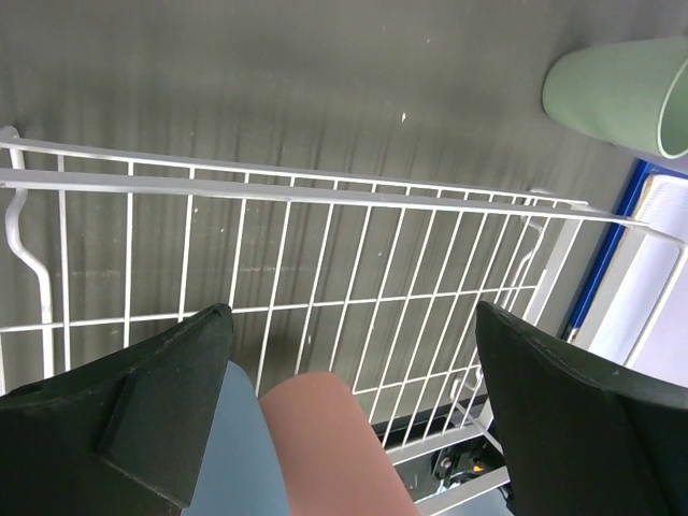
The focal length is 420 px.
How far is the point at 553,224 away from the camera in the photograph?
0.442 metres

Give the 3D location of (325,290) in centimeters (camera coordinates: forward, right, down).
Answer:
(32.8, -1.9, 2.5)

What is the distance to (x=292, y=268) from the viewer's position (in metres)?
0.305

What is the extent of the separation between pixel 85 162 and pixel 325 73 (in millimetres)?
144

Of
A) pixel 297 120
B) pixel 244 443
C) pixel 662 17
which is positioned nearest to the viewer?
pixel 244 443

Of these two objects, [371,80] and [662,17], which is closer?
[371,80]

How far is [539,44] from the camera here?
1.080 feet

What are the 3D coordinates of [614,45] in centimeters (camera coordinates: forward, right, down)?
(30.9, 19.7, -15.9)

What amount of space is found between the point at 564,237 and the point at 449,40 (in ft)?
0.648

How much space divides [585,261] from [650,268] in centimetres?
17.1

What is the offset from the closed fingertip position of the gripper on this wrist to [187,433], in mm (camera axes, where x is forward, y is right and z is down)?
(-39, -44, 27)

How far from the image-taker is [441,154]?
32.8 centimetres

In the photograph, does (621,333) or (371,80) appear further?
(621,333)

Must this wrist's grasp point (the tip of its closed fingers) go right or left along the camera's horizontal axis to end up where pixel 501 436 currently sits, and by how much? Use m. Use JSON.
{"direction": "right", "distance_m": 0.044}

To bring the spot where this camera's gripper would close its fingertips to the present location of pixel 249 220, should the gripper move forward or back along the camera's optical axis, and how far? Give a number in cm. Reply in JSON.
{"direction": "forward", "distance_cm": 12.4}

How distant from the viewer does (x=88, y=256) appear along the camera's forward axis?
0.769ft

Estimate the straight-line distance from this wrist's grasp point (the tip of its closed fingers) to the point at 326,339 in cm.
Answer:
20.8

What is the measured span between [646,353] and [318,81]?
0.715m

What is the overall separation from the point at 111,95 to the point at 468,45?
9.20 inches

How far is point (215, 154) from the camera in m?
0.245

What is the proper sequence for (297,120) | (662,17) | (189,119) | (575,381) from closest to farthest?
1. (575,381)
2. (189,119)
3. (297,120)
4. (662,17)

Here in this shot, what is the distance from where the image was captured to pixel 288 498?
234mm

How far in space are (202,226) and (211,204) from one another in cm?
1.5

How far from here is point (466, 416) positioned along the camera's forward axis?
46.5cm

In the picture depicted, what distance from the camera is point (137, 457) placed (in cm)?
8.5

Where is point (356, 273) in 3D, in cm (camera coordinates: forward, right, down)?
(33.6, 0.5, 1.2)

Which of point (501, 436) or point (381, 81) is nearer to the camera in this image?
point (501, 436)
